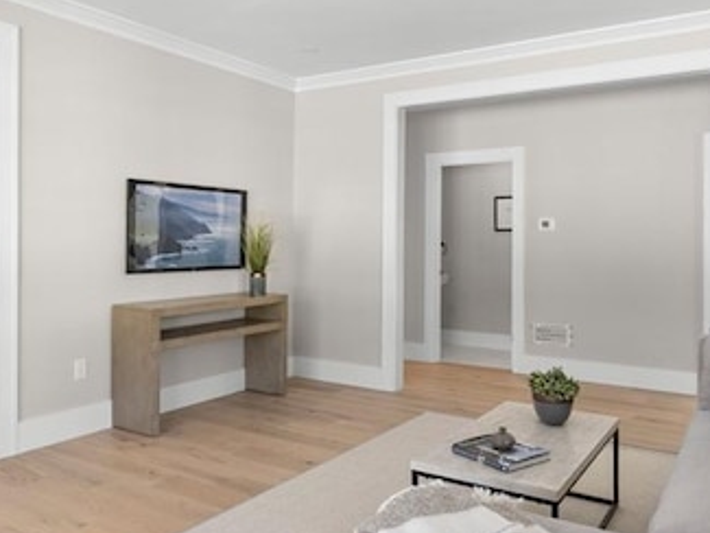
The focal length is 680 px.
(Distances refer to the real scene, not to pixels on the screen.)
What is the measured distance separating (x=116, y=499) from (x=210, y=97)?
9.69 feet

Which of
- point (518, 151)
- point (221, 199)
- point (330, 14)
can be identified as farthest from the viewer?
point (518, 151)

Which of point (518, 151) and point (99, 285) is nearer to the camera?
point (99, 285)

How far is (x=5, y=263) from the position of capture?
371 cm

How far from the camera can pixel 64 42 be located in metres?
3.97

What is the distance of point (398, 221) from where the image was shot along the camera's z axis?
17.7ft

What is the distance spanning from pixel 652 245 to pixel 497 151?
157 cm

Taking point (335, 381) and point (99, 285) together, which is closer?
point (99, 285)

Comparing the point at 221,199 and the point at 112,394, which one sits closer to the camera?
the point at 112,394

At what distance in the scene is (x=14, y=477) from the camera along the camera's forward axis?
338 cm

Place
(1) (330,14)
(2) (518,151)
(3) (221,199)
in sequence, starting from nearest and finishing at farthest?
(1) (330,14) < (3) (221,199) < (2) (518,151)

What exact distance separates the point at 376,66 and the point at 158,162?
6.16 ft

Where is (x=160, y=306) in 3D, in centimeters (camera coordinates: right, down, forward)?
(-122, 25, 427)

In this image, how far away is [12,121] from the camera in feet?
12.2

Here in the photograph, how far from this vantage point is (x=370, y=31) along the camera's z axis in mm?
4449

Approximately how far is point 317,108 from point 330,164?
0.50 m

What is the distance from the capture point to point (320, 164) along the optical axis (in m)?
5.72

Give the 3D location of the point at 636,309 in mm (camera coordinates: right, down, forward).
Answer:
(2294, 345, 5526)

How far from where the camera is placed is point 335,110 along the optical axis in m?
5.63

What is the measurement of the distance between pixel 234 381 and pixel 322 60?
253 cm

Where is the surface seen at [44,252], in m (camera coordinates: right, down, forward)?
(-1.78, -0.08, 3.91)

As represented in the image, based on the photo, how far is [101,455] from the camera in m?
3.71

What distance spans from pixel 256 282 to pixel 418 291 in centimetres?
218
